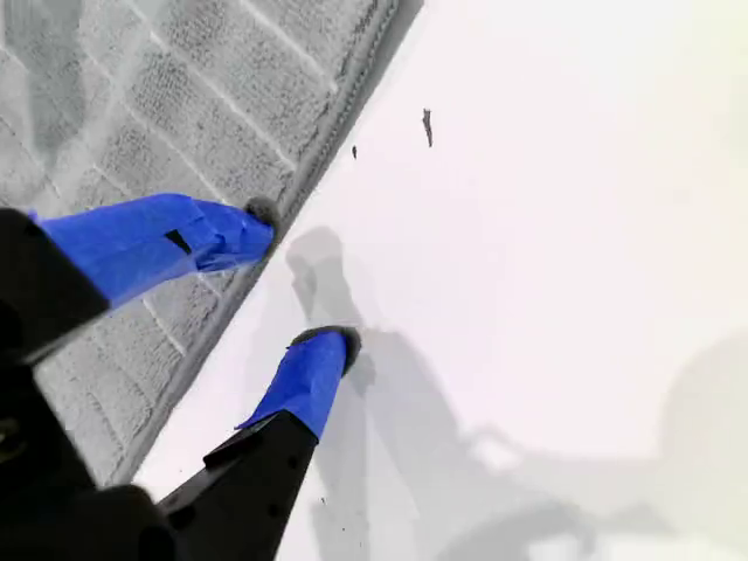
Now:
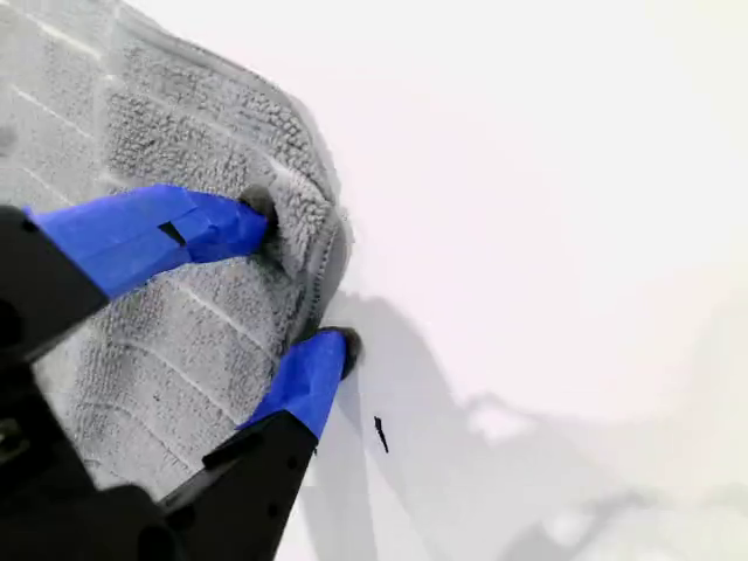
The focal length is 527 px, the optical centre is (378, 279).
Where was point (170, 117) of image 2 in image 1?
out of view
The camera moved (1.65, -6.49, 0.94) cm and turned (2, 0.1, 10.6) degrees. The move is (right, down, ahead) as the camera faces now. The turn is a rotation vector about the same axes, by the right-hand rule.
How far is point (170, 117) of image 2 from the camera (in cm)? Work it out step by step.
In image 1: out of view, so can't triangulate
Depth: about 16.5 cm
